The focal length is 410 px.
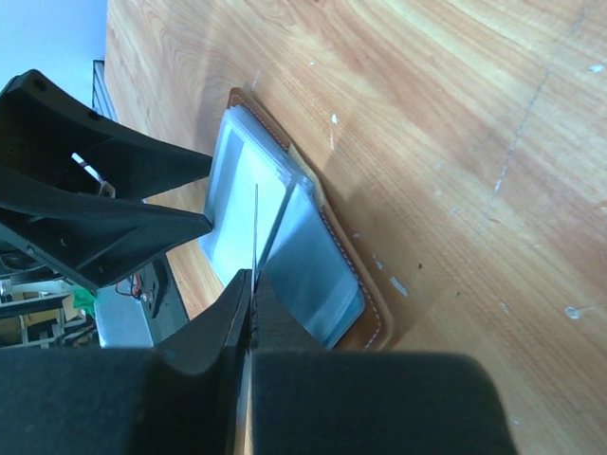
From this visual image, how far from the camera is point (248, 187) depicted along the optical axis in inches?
7.66

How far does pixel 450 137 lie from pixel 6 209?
197mm

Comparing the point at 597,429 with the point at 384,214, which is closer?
the point at 597,429

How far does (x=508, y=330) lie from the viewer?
0.117 metres

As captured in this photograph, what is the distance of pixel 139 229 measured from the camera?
8.71 inches

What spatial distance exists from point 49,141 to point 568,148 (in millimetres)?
249

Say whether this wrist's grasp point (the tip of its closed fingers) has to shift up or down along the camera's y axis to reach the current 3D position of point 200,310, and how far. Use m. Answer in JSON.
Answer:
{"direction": "down", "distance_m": 0.048}

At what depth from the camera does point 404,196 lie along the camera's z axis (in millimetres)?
142

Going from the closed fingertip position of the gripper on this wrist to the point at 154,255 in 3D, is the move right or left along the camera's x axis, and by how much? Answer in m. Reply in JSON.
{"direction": "left", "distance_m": 0.071}

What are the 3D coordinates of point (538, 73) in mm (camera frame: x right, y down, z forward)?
(57, -38, 104)

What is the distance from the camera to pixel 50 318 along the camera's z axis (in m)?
4.120

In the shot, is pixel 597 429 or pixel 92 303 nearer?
pixel 597 429

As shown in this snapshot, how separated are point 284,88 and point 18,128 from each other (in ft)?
0.489

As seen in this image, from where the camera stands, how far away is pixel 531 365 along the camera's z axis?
11.3 cm

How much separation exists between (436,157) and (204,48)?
7.68 inches

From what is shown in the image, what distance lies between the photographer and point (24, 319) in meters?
4.031

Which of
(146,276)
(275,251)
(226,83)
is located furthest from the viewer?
(146,276)

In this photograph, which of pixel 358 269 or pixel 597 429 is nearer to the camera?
pixel 597 429

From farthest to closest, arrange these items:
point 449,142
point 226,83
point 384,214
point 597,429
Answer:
point 226,83 → point 384,214 → point 449,142 → point 597,429

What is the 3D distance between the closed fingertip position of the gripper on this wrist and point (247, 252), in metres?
0.059

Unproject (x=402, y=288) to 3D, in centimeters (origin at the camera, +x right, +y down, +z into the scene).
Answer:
(3.4, 2.1, 14.6)

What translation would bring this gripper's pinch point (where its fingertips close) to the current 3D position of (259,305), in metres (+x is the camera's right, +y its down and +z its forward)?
(0.007, 0.002, -0.043)

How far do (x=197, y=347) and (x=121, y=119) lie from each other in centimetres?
48.2

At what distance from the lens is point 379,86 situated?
145 mm

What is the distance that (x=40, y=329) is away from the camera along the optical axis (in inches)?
161.65

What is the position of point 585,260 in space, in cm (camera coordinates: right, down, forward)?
(6.6, 0.8, 10.0)

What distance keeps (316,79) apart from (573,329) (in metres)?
0.126
